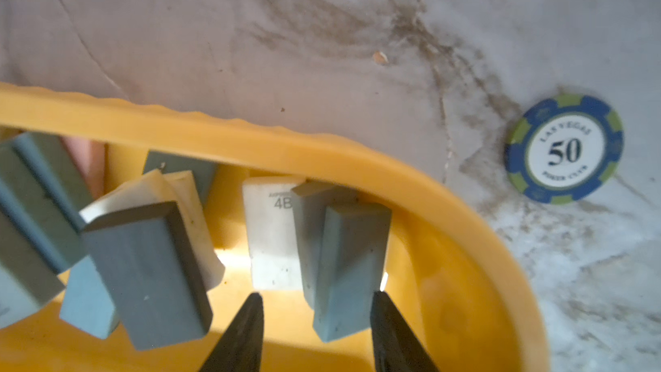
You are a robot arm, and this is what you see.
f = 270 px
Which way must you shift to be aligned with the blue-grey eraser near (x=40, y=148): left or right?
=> Left.
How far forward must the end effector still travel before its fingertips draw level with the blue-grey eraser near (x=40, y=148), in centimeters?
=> Roughly 2.3cm.
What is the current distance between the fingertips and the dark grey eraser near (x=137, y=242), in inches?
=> Roughly 2.4in.
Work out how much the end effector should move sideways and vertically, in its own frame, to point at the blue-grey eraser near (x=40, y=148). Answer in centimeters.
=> Left: 9.9cm and up: 4.7cm.
